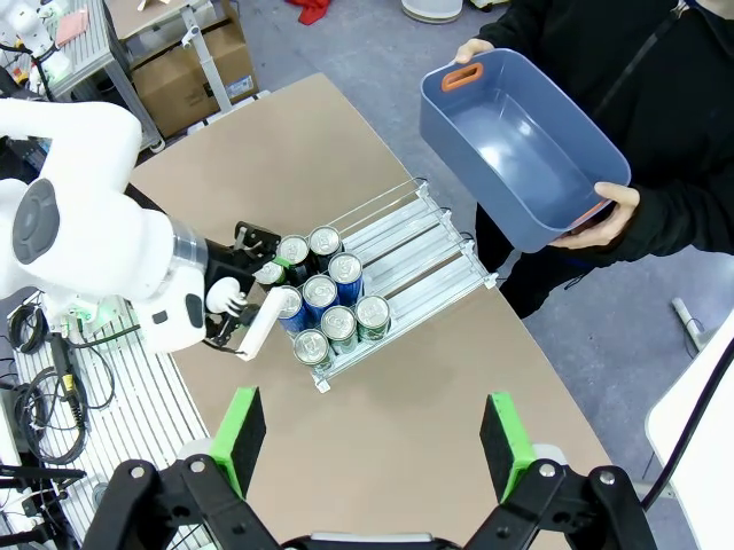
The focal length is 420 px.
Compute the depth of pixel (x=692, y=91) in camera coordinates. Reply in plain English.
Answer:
14.9in.
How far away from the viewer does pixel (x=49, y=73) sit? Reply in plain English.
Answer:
I'd estimate 44.9in.
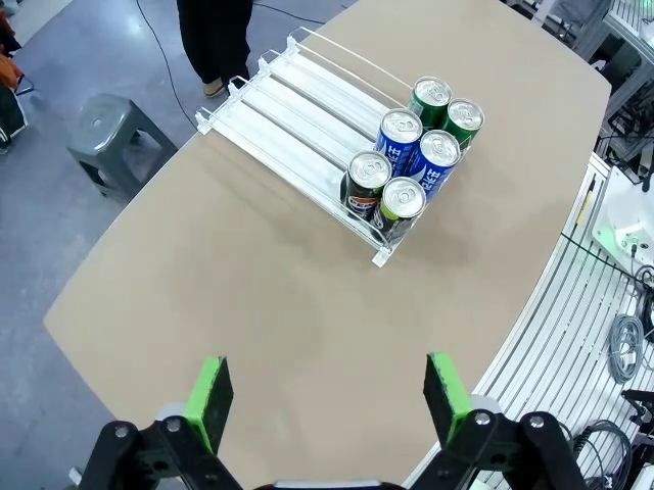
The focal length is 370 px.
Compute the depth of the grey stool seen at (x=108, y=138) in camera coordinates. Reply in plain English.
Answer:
43.2in.
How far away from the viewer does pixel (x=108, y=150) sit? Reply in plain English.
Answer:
I'd estimate 43.6in.
